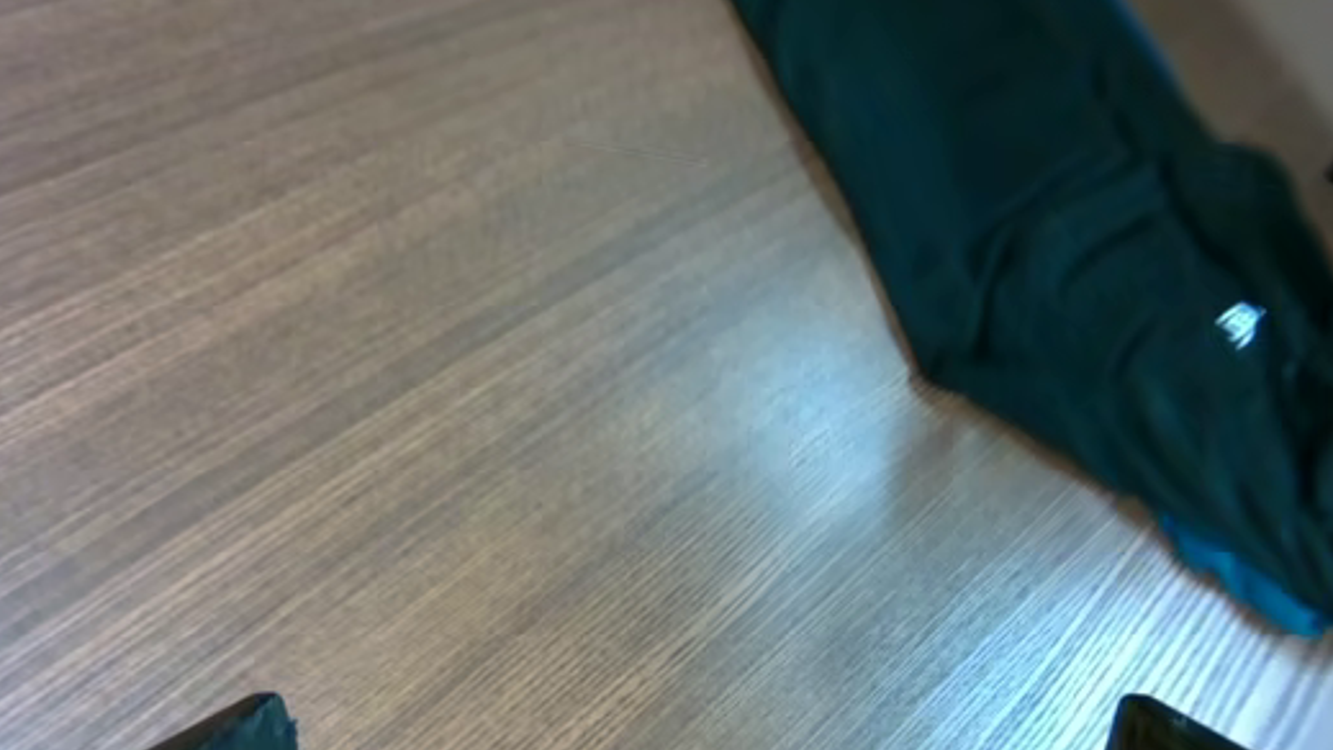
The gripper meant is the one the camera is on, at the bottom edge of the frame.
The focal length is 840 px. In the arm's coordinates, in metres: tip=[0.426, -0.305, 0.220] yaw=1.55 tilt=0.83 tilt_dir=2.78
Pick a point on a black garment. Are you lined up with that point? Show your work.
Black garment: pixel (1121, 299)
Where the gripper would land if it went straight down: (486, 714)
Gap right in the image ≈ 0.321 m
Gap up in the image ≈ 0.222 m
Image right, in the arm's axes = (cos(yaw), sin(yaw)) = (cos(1.55), sin(1.55)) = (0.021, 1.000)
Image up, in the arm's axes = (-sin(yaw), cos(yaw)) = (-1.000, 0.021)
Move = gap right · image right + gap up · image up = 0.321 · (0.021, 1.000) + 0.222 · (-1.000, 0.021) = (-0.215, 0.326) m
Goal = tip + move = (0.426, -0.305) + (-0.215, 0.326) = (0.211, 0.021) m
Length of the move = √((-0.215)² + 0.326²) = 0.391 m
Lined up (within 0.02 m)? 0.391 ≥ 0.02, so no
